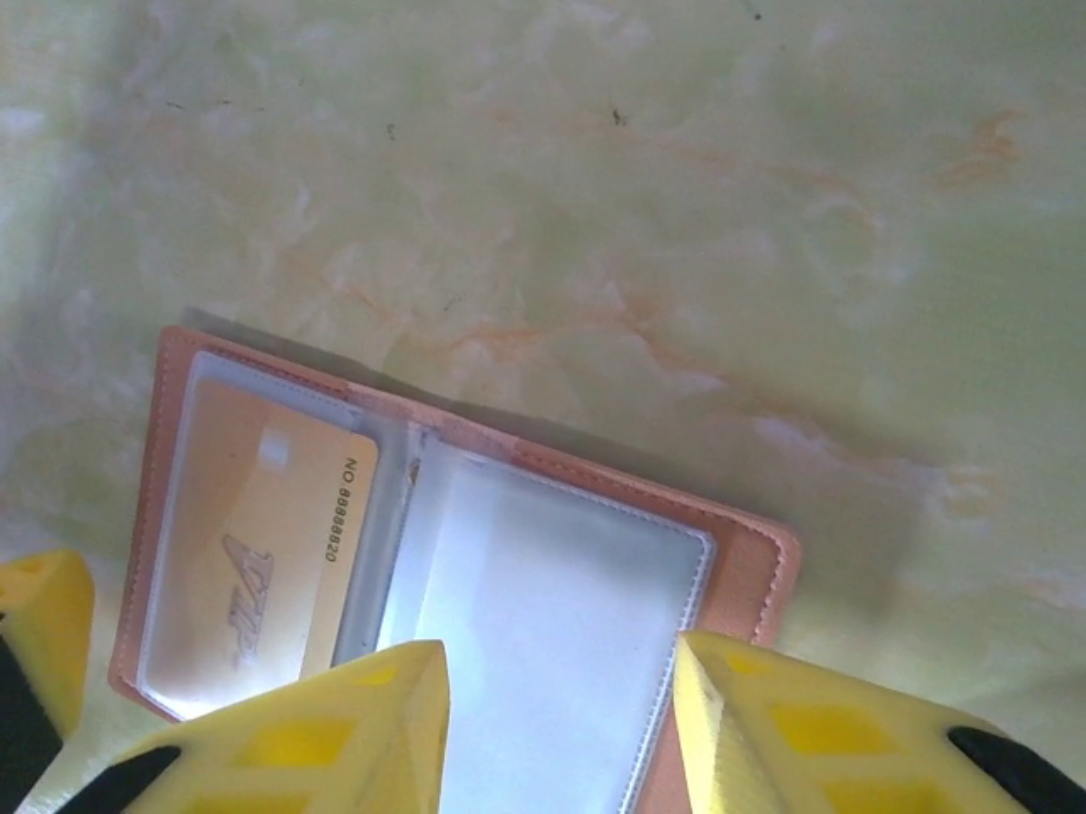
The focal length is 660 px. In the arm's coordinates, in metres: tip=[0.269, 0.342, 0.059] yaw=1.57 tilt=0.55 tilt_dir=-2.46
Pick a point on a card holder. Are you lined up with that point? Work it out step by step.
Card holder: pixel (747, 550)
Spot straight below the gripper: (636, 585)
Offset right in the image ≈ 0.022 m
Offset up in the image ≈ 0.007 m
Image right, in the arm's axes = (cos(yaw), sin(yaw)) = (cos(1.57), sin(1.57)) = (0.001, 1.000)
Image up, in the arm's axes = (-sin(yaw), cos(yaw)) = (-1.000, 0.001)
Move = offset right · image right + offset up · image up = 0.022 · (0.001, 1.000) + 0.007 · (-1.000, 0.001) = (-0.007, 0.022) m
New position = tip + move = (0.269, 0.342) + (-0.007, 0.022) = (0.262, 0.364) m
Length of the move = √((-0.007)² + 0.022²) = 0.023 m
Lined up (within 0.02 m)? 0.023 ≥ 0.02, so no
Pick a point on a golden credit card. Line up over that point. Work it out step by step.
Golden credit card: pixel (257, 528)
Spot straight below the gripper: (636, 585)
Offset right in the image ≈ -0.098 m
Offset up in the image ≈ 0.007 m
Image right, in the arm's axes = (cos(yaw), sin(yaw)) = (cos(1.57), sin(1.57)) = (0.001, 1.000)
Image up, in the arm's axes = (-sin(yaw), cos(yaw)) = (-1.000, 0.001)
Move = offset right · image right + offset up · image up = -0.098 · (0.001, 1.000) + 0.007 · (-1.000, 0.001) = (-0.007, -0.098) m
New position = tip + move = (0.269, 0.342) + (-0.007, -0.098) = (0.262, 0.244) m
Length of the move = √((-0.007)² + (-0.098)²) = 0.098 m
Already lined up (within 0.02 m)? 0.098 ≥ 0.02, so no
